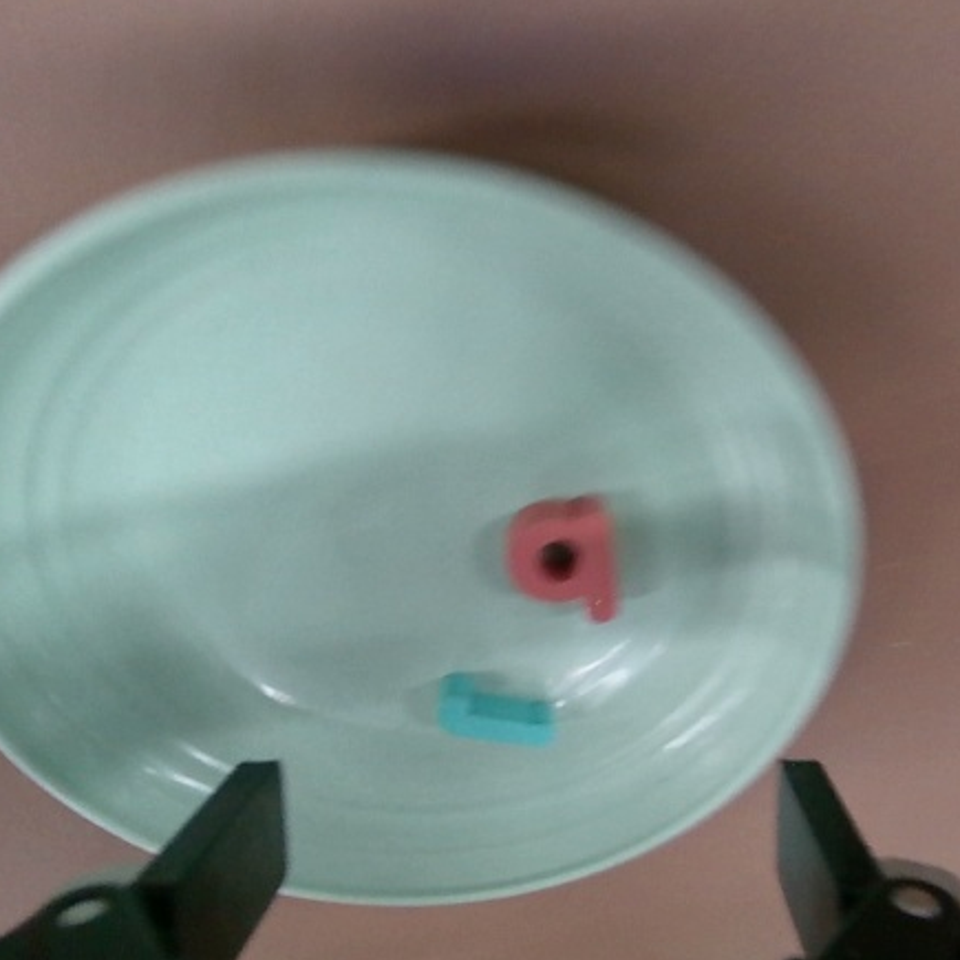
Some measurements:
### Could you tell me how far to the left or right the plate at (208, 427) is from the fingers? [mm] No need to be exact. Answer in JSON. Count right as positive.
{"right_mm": -67}

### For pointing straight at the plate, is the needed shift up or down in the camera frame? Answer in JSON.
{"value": "up"}

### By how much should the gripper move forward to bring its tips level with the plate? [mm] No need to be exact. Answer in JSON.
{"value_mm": 16}

